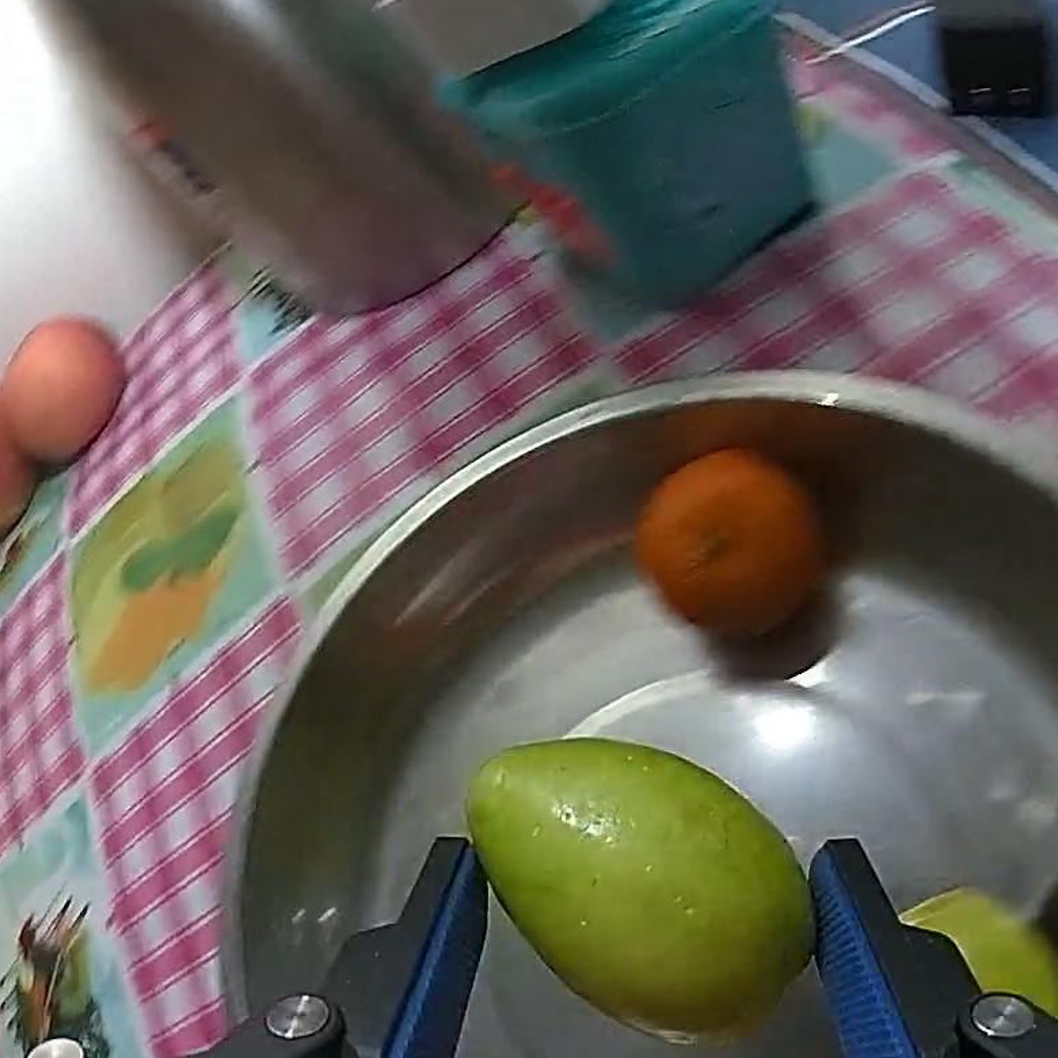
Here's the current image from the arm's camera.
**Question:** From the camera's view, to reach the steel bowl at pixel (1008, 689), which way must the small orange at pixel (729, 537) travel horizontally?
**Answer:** right

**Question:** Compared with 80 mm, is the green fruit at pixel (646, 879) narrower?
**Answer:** yes

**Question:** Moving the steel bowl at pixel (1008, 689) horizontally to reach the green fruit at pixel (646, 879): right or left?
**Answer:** left

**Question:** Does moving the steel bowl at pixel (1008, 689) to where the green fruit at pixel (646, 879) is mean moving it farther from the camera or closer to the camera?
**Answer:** closer

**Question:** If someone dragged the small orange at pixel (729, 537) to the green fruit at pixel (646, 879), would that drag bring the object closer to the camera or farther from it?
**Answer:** closer

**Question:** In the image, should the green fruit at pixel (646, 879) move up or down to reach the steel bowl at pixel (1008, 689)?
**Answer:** up

